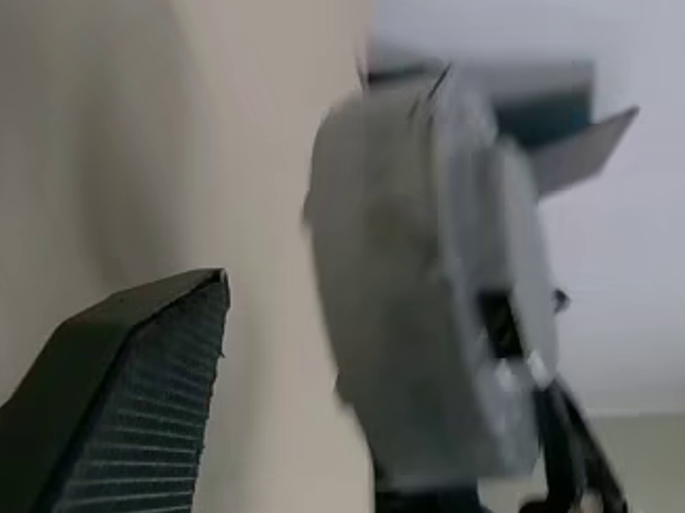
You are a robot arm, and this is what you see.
- Tell me how much more distant point (577, 21) is than point (93, 467). A rough figure will do.
- Around 704 mm
- Tell me how much more distant point (551, 76) is than point (183, 444). A rough figure will do.
- Around 727 mm
- How far off is point (122, 476) from whoever took this picture? A rough figure will do.
- Around 73 mm
- Estimate how far from the lens point (26, 400) is. A rough figure will do.
- Around 71 mm
